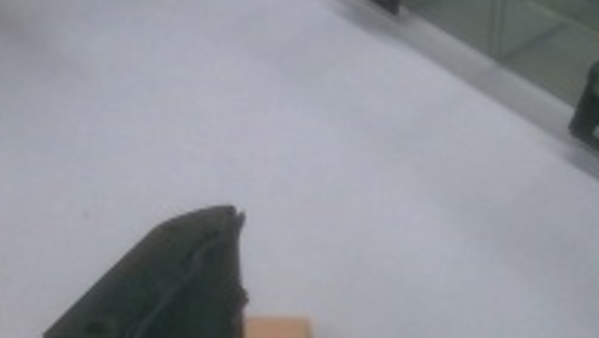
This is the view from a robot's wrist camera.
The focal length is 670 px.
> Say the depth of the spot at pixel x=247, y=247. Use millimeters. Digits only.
199
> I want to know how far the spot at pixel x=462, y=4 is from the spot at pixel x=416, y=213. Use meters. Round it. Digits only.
0.08
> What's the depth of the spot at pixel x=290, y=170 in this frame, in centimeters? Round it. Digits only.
22
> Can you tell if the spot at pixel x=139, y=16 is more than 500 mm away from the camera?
No.
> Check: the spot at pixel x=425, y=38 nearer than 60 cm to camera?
Yes.
